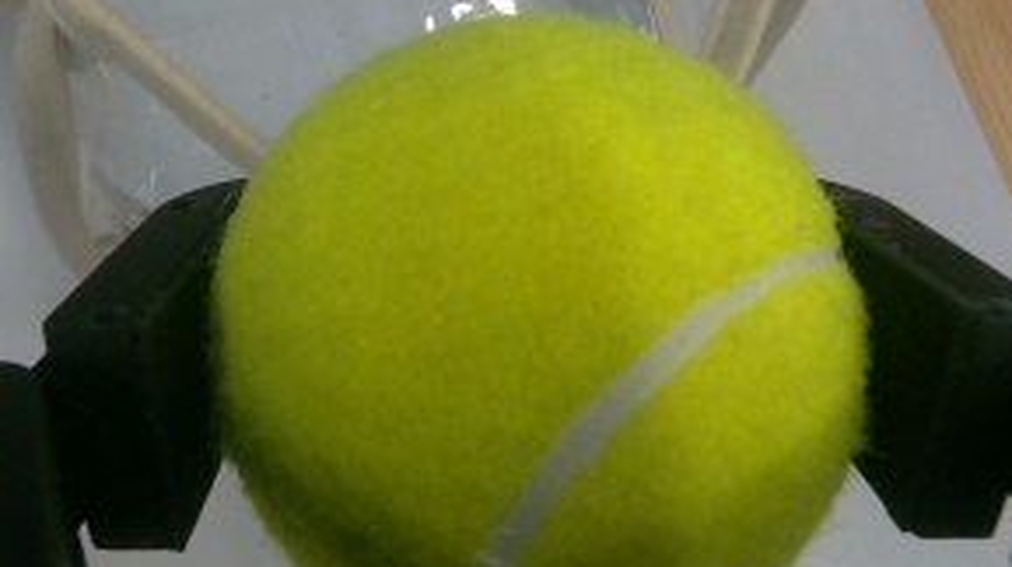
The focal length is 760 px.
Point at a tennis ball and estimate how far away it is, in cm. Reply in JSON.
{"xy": [541, 309], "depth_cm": 6.5}
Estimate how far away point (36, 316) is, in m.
0.298
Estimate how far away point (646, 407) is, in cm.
6.3
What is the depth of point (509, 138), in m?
0.072
